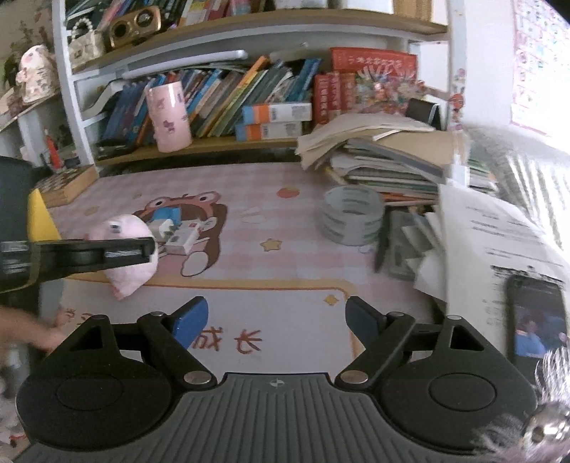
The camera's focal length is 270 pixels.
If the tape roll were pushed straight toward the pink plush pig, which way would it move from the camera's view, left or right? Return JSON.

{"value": "left"}

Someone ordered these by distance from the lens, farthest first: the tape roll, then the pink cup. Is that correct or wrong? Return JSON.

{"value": "wrong"}

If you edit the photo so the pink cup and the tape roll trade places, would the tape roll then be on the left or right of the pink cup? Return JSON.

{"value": "left"}

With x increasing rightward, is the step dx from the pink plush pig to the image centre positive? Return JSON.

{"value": "yes"}

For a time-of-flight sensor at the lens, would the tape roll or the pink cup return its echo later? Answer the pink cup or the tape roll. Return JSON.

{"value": "the pink cup"}

